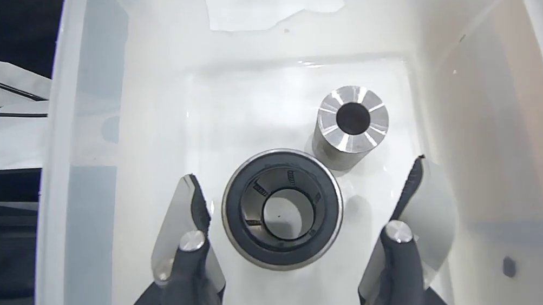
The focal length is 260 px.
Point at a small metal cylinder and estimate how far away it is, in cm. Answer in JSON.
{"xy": [353, 125], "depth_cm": 13.9}
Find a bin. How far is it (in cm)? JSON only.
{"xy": [541, 7], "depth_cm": 9.6}
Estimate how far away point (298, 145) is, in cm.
18.4
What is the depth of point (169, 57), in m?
0.173
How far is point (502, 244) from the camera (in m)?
0.123
